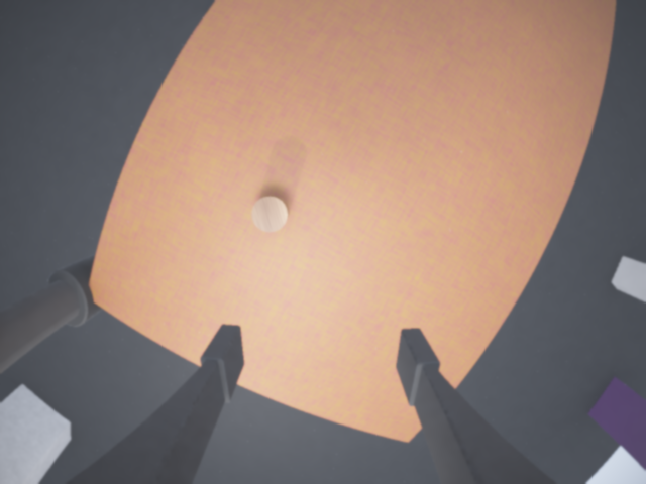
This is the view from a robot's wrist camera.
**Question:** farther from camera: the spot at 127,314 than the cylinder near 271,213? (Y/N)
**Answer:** Y

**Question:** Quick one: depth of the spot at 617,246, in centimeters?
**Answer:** Looks like 121.5cm.

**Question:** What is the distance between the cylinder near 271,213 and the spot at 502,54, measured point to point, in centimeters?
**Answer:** My estimate is 37.5cm.

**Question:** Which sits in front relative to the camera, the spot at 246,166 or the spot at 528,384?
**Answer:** The spot at 246,166 is nearer the lens.

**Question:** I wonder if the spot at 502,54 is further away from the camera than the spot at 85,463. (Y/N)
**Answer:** N

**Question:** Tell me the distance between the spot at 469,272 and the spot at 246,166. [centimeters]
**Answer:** Somewhere around 31.1cm.

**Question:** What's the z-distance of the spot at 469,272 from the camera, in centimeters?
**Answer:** Somewhere near 37.5cm.

